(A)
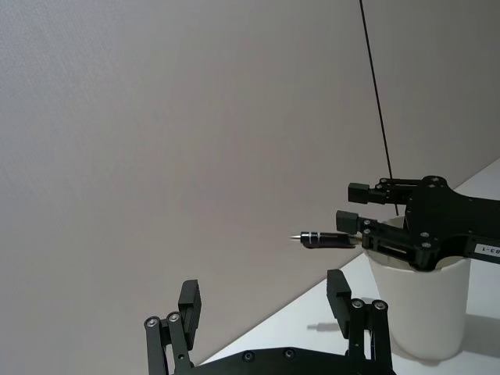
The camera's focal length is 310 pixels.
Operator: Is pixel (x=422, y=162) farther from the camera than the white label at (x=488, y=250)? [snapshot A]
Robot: Yes.
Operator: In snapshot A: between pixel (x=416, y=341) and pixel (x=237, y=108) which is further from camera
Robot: Pixel (x=237, y=108).
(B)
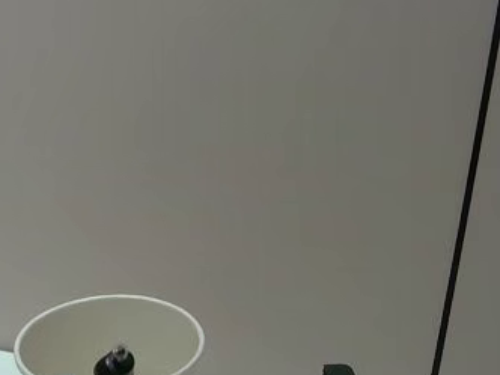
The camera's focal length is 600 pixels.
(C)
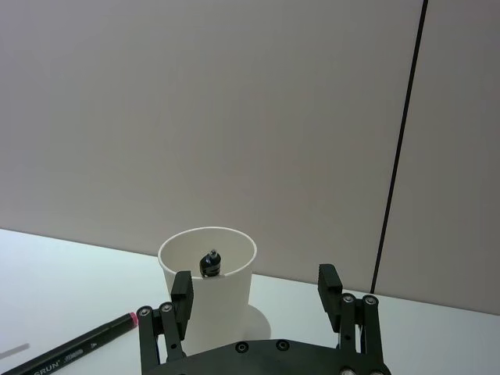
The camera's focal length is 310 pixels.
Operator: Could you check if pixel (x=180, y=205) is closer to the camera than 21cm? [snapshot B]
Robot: No.
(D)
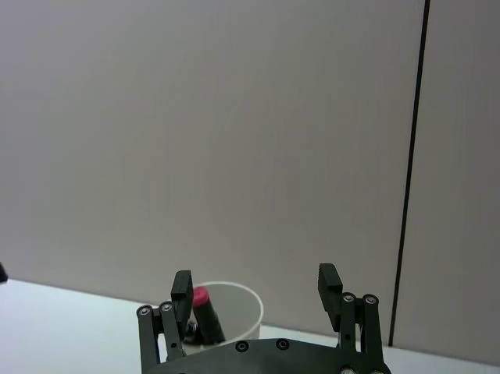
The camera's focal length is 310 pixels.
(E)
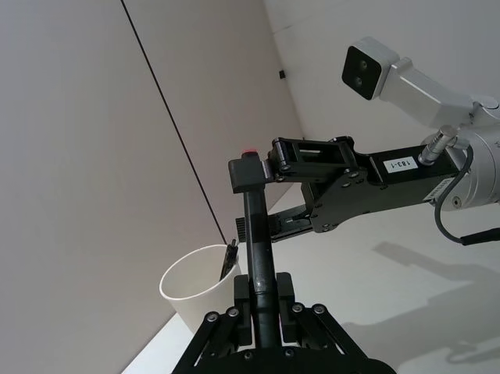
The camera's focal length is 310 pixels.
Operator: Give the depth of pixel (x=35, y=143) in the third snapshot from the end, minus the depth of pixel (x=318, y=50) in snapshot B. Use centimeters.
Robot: 10.3cm.
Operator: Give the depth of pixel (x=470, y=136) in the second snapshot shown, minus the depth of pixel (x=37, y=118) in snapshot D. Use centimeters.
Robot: -7.0cm.
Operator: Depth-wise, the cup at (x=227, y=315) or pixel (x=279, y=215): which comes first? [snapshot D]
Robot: The cup at (x=227, y=315).
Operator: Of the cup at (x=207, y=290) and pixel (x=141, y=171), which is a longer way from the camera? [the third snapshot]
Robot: Pixel (x=141, y=171).
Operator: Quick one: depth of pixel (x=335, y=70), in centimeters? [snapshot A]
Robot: 41.4cm.
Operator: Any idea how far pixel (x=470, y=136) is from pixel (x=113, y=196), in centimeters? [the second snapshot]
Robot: 22.7cm.
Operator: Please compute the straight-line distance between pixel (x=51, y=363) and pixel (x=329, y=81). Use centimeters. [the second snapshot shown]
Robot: 22.1cm.
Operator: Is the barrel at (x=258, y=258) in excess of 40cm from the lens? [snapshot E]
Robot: No.
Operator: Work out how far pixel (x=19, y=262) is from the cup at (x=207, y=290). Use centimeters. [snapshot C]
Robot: 38.5cm.
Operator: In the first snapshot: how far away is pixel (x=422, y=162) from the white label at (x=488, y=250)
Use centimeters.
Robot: 35.0cm.
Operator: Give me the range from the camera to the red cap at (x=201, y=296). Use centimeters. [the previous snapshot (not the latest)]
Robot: 20.7cm.
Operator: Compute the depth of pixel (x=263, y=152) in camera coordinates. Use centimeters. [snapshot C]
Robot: 37.8cm.
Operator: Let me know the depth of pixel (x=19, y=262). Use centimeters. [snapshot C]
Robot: 46.2cm.
